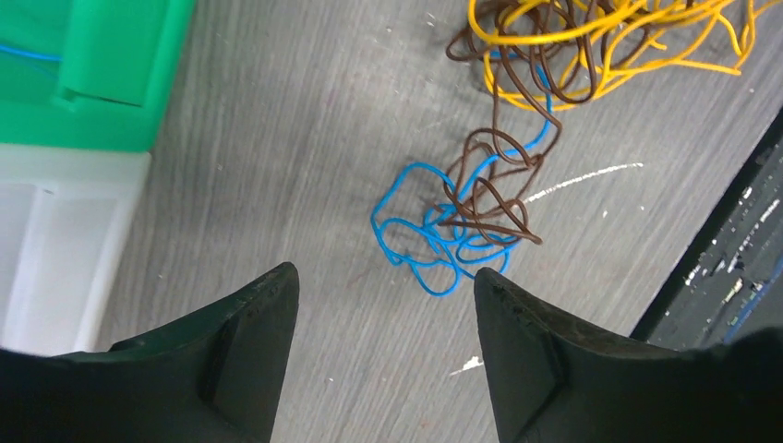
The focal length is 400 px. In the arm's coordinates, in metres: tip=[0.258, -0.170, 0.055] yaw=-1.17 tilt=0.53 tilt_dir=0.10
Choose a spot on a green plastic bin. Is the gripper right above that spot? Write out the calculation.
Green plastic bin: pixel (85, 101)
Going straight down, the gripper lands at: (370, 229)
Offset right in the image: about -0.082 m
Offset up in the image: about 0.063 m
Image right, in the arm's axes = (cos(yaw), sin(yaw)) = (cos(-1.17), sin(-1.17)) = (0.390, -0.921)
Image up, in the arm's axes = (-sin(yaw), cos(yaw)) = (0.921, 0.390)
Move = offset right * image right + offset up * image up = -0.082 * (0.390, -0.921) + 0.063 * (0.921, 0.390) = (0.026, 0.100) m
New position = tip + move = (0.258, -0.170) + (0.026, 0.100) = (0.284, -0.070) m
Length of the move = sqrt(0.026^2 + 0.100^2) = 0.103 m
Lined up (within 0.02 m)? 0.103 >= 0.02, so no
